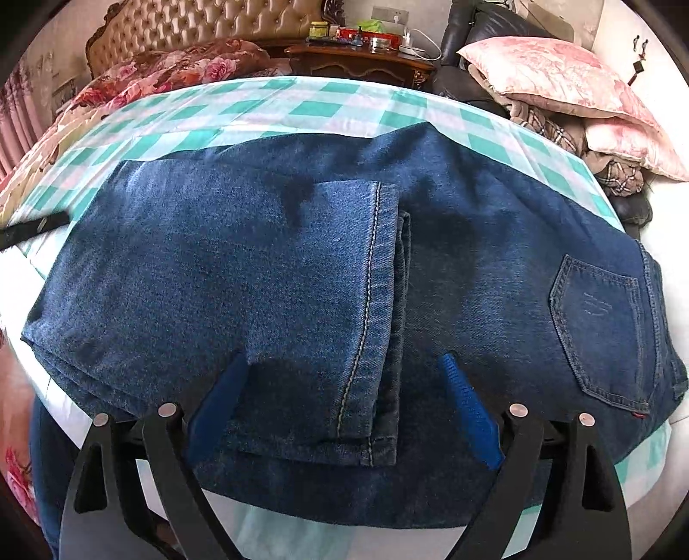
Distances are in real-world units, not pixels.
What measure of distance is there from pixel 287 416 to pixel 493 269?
13.4 centimetres

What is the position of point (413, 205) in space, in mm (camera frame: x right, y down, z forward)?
(43, -52, 163)

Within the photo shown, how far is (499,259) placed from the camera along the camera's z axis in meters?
0.142

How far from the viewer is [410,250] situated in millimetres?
147

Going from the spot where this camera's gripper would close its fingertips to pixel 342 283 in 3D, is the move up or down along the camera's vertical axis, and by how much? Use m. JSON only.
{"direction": "up", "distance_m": 0.038}

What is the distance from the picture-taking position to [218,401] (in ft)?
0.261

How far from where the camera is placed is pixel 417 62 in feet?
2.323

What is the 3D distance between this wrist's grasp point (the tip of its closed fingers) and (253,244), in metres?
0.082

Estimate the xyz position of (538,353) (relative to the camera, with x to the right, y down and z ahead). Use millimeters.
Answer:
(105, 37, 115)

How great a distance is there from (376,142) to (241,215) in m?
0.130

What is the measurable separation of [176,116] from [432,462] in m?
0.513

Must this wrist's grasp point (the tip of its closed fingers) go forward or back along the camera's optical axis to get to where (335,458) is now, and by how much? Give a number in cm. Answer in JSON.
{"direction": "back", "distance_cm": 3.5}

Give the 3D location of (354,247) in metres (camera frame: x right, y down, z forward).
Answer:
(0.004, -0.020, 0.139)

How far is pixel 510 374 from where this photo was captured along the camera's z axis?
0.110 meters

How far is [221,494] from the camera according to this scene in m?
0.083

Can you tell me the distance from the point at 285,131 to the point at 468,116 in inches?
11.36

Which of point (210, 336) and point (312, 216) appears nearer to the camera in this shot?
point (210, 336)

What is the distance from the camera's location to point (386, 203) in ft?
0.448

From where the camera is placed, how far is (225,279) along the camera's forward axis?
13.2 cm

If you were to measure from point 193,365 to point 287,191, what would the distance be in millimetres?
118

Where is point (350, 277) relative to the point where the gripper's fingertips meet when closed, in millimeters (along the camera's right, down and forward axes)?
(0, -41, 5)

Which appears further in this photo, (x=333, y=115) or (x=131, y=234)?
(x=333, y=115)

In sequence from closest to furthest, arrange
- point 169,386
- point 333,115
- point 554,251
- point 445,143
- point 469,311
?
point 169,386 → point 469,311 → point 554,251 → point 445,143 → point 333,115

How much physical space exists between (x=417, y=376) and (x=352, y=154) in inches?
6.60

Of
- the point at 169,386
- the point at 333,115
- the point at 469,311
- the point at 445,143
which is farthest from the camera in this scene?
the point at 333,115

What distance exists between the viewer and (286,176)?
16.9cm

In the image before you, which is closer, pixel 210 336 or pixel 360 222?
pixel 210 336
